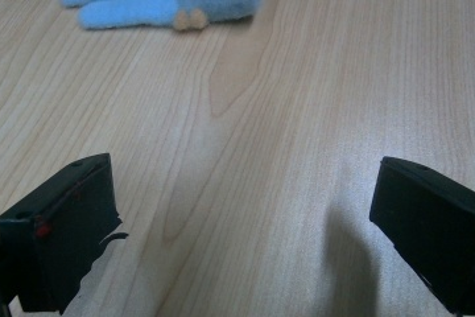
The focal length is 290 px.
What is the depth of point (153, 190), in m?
0.118
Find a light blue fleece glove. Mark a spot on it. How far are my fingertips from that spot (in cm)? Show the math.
Where the fingertips would meet: at (240, 177), depth ≈ 11.4 cm
Light blue fleece glove: at (184, 15), depth ≈ 15.6 cm
Ahead = object depth - fingertip depth = 15.6 - 11.4 = 4.2 cm
Right of the fingertips ≈ -2.7 cm
Down from the fingertips ≈ -8.6 cm
Distance = sqrt(ahead^2 + right^2 + down^2) = sqrt(4.2^2 + (-2.7)^2 + (-8.6)^2) = 9.9 cm
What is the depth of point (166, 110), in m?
0.137
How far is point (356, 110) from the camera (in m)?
0.129
